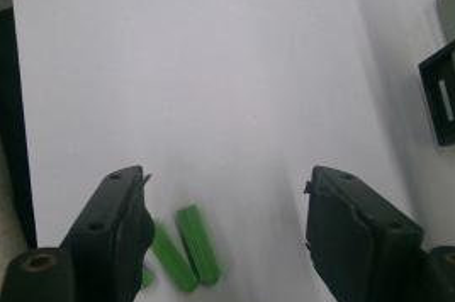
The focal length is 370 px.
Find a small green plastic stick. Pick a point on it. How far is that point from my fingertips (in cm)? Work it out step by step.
Where the fingertips would meet: at (223, 191), depth ≈ 11.2 cm
Small green plastic stick: at (196, 240), depth ≈ 11.9 cm
Forward = object depth - fingertip depth = 11.9 - 11.2 = 0.7 cm
Right of the fingertips ≈ -0.8 cm
Down from the fingertips ≈ 1.6 cm
Total distance = √(forward² + right² + down²) = √(0.7² + (-0.8)² + 1.6²) = 1.9 cm
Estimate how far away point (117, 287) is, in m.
0.070
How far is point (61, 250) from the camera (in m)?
0.067
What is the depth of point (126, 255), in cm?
7.7
